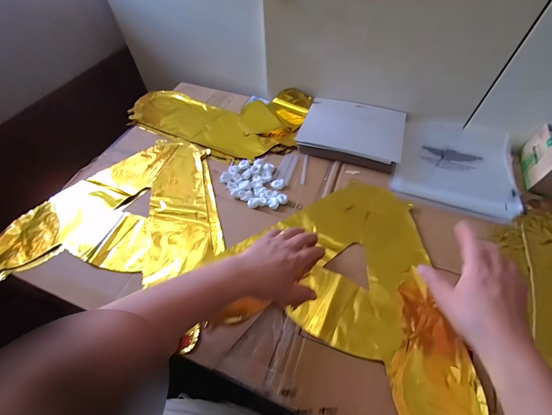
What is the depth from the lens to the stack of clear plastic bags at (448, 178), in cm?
53.4
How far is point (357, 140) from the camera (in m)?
0.55
